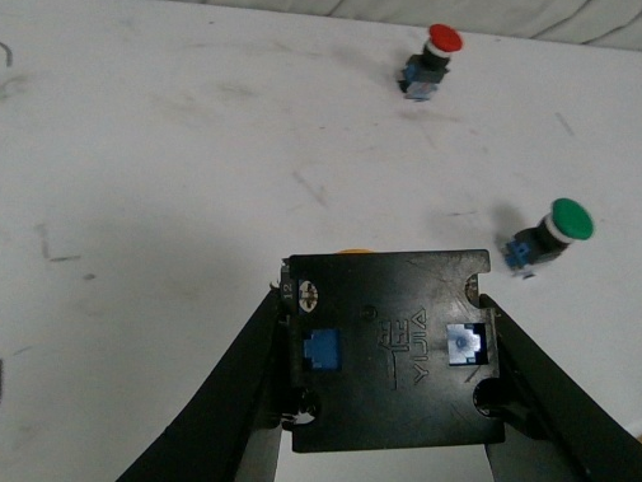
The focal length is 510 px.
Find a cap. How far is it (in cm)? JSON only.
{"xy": [572, 220], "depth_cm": 40.1}
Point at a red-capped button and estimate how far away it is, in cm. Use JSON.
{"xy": [445, 37], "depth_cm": 50.3}
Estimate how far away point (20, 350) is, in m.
0.28
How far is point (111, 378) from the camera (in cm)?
28.3
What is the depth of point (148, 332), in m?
0.31
